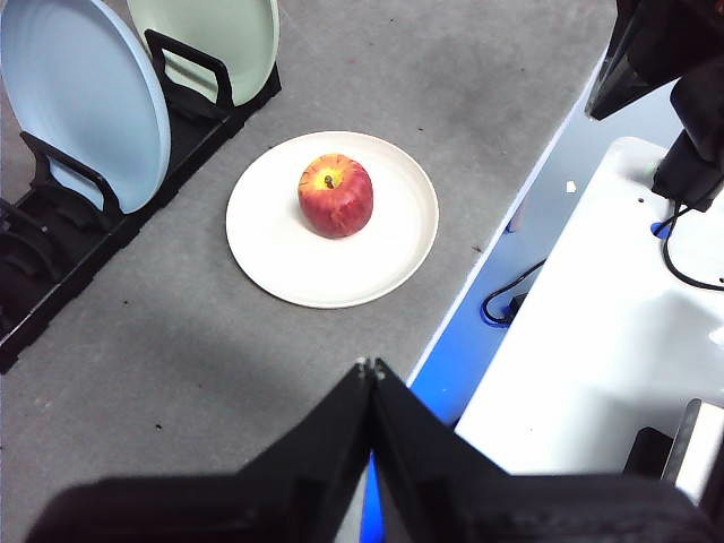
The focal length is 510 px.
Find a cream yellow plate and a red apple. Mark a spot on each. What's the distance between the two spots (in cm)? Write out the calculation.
Cream yellow plate: at (273, 255), depth ≈ 49.2 cm
Red apple: at (336, 196), depth ≈ 45.6 cm
Gap in the image plane ≈ 8.1 cm
Depth gap = 49.2 - 45.6 = 3.6 cm
Distance = √(gap in the image plane² + depth gap²) = √(8.1² + 3.6²) = 8.9 cm
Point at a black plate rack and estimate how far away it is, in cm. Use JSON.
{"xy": [68, 260], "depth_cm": 46.5}
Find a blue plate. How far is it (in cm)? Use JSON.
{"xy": [79, 95], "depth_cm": 47.4}
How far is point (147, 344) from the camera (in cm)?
45.3
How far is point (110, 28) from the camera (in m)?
0.413
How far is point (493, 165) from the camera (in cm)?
54.3
